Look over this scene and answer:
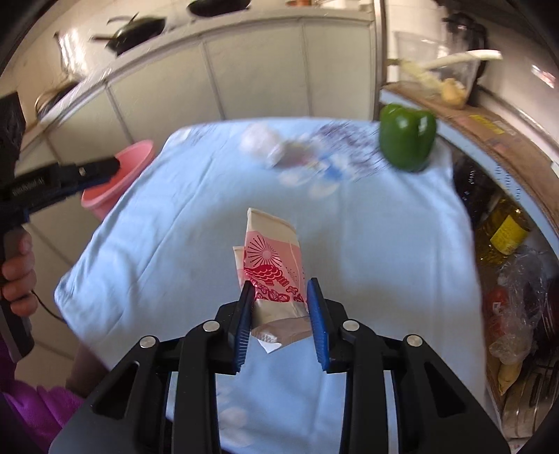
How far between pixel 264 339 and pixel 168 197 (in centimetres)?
25.8

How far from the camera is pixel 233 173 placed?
28.9 centimetres

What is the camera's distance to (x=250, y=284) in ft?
0.374

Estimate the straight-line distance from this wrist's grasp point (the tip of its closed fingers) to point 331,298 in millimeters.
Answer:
57

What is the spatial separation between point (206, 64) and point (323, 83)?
20.18 inches

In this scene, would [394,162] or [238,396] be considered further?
[394,162]

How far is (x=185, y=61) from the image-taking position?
547 mm

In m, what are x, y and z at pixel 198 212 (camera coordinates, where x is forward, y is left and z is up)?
(0.251, 0.100, 0.022)

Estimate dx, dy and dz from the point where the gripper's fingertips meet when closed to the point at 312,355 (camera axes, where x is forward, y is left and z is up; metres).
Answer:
(0.008, -0.023, -0.055)

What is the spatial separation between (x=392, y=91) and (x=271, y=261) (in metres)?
0.509

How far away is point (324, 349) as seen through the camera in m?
0.071

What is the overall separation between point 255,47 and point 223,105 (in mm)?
277

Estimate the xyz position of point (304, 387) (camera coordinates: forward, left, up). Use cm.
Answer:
(12.2, -1.7, -11.0)

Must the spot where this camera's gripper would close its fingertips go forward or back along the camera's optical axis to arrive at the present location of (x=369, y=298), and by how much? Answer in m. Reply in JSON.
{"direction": "forward", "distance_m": 0.030}

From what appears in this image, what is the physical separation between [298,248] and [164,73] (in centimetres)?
82.9

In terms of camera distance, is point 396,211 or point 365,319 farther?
point 396,211

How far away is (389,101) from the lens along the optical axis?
1.342 ft

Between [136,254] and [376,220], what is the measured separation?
0.909 feet

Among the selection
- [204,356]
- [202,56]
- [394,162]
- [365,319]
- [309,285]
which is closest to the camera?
[204,356]

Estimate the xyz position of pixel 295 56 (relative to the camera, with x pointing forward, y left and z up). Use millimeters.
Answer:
(664, -63, 707)

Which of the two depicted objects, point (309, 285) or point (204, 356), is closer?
point (204, 356)

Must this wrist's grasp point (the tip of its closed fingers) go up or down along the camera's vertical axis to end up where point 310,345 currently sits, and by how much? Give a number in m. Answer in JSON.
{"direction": "down", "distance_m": 0.048}

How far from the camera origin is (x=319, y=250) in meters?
0.196

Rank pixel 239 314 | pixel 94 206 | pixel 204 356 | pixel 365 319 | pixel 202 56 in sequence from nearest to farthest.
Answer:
pixel 204 356, pixel 239 314, pixel 365 319, pixel 94 206, pixel 202 56

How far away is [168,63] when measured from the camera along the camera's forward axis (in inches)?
20.58

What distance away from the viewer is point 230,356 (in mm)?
66

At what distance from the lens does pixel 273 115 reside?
0.844 metres
